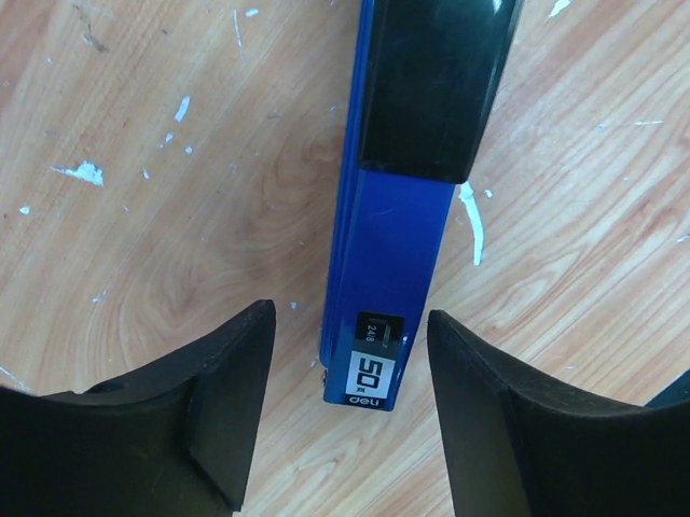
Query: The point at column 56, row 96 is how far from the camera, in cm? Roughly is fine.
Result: 14 cm
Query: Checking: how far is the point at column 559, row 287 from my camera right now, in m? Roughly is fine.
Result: 0.16 m
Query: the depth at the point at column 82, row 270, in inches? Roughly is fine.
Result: 6 in
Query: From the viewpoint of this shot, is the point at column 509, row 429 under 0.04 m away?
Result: No
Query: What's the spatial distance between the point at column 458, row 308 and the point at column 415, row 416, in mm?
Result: 51 mm
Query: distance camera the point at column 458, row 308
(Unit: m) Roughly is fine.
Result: 0.16 m
